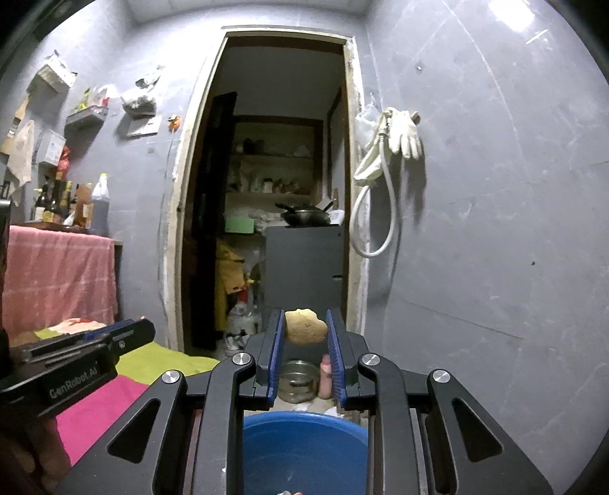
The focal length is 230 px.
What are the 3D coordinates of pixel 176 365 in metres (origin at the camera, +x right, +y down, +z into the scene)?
(-0.203, 0.180, 0.307)

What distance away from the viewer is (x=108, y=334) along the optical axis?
0.103 meters

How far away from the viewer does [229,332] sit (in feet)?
5.316

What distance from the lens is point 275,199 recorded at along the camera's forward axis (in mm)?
2119

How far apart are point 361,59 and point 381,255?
1.023 meters

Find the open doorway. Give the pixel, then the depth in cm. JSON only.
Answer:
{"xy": [281, 182], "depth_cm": 213.5}

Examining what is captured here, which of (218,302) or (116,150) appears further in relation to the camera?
(218,302)

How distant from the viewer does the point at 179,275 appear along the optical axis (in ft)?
2.682

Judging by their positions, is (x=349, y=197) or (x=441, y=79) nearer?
(x=441, y=79)

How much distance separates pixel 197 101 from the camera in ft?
2.586

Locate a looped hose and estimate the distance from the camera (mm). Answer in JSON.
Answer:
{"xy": [374, 212], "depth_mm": 863}

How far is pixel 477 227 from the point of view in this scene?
42.8 centimetres

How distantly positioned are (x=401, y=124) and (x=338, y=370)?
0.773m

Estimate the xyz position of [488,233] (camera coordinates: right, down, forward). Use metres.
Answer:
(0.409, -0.044, 0.394)

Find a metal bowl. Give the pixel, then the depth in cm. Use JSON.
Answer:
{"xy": [298, 377], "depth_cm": 102.5}

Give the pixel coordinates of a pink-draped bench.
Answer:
(57, 273)

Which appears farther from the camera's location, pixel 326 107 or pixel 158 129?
pixel 326 107

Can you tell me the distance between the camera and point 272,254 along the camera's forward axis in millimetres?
1182

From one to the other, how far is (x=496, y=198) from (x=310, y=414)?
1.907 ft

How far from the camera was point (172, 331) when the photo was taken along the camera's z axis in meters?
0.772

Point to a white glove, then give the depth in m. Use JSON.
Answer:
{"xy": [404, 133], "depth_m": 0.604}

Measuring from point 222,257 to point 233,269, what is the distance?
12.5 centimetres
